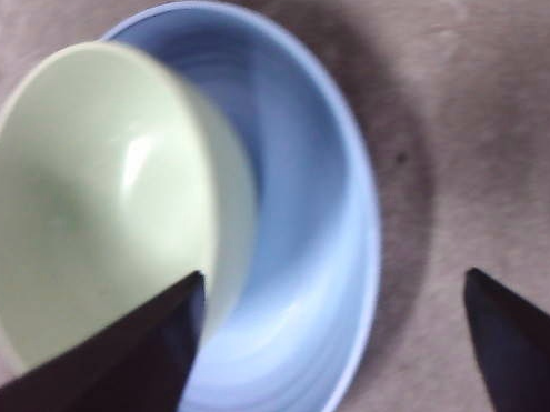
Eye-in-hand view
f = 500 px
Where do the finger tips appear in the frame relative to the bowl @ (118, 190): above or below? Below
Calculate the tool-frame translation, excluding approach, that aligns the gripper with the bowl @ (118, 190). Left: 109 millimetres, down: 31 millimetres
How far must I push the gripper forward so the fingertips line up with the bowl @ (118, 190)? Approximately 127 millimetres
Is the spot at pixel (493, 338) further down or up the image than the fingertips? Down
